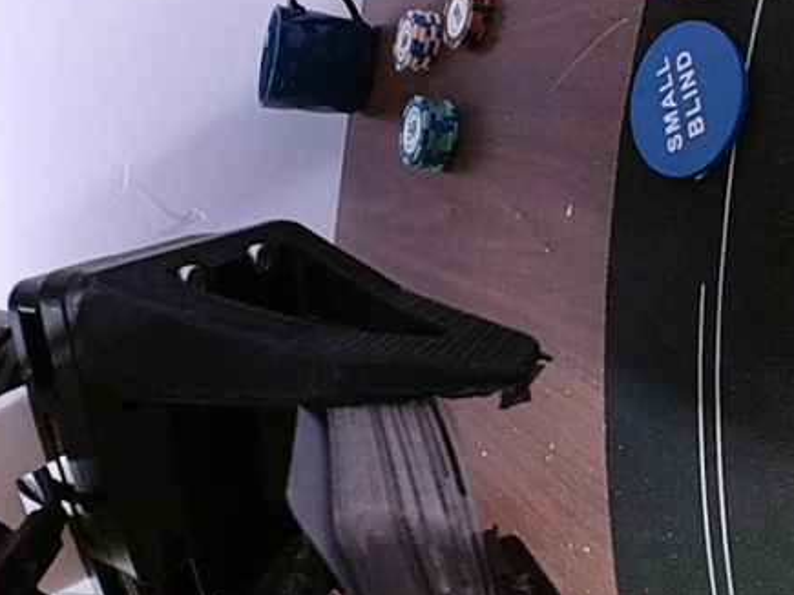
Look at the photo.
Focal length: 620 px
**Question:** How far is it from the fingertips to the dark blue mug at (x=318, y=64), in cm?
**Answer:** 43.9

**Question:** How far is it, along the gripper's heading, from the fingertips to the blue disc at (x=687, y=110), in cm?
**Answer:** 10.8

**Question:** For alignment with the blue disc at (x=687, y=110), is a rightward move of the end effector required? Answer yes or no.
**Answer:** yes

